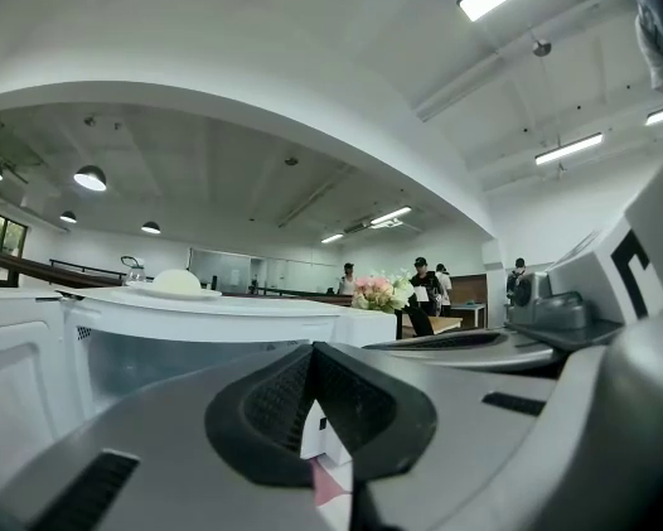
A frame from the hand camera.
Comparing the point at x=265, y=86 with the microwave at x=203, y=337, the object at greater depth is the point at x=265, y=86.
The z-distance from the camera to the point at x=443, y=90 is 162cm.
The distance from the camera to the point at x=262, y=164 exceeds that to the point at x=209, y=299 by 262cm.
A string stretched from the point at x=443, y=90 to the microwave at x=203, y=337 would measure 303cm.
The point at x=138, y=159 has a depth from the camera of 208cm.
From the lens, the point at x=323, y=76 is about 132cm away.
